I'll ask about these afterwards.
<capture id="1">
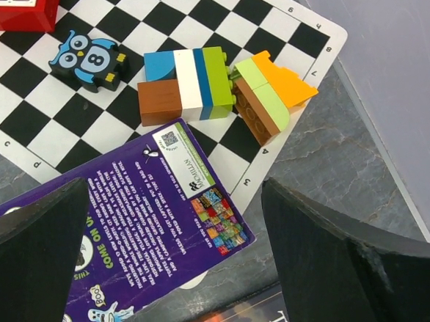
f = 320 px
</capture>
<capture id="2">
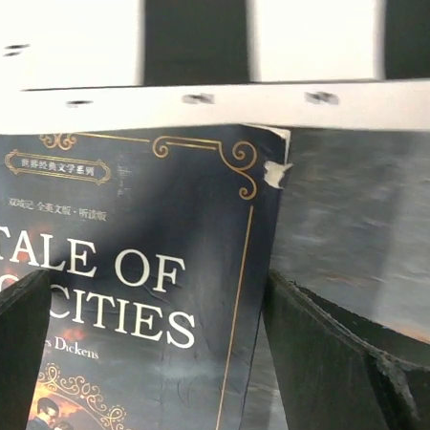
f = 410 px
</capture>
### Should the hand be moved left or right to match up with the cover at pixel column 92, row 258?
Left

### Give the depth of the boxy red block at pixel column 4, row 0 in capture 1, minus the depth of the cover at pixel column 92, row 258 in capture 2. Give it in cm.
17.2 cm

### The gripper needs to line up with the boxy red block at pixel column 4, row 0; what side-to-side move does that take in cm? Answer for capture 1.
Left 17.4 cm

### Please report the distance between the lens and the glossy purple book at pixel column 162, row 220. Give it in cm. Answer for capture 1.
About 26.6 cm

